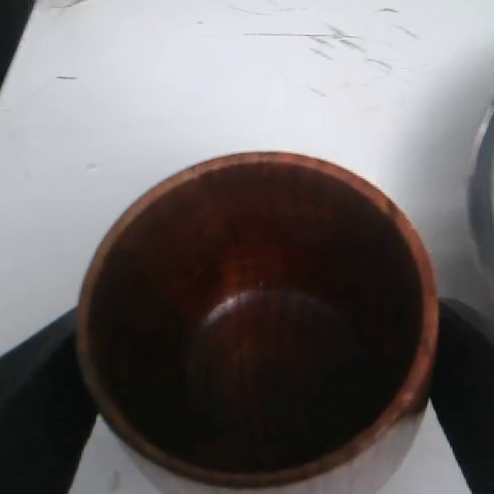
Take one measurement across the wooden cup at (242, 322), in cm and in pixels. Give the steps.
Actual size ≈ 6.6 cm
Endpoints: (79, 321), (436, 324)
Apparent size = √((436 − 79)² + (324 − 321)²) = 357 px
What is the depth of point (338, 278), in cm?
13.3
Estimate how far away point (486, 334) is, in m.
0.10
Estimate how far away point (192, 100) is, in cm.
24.4
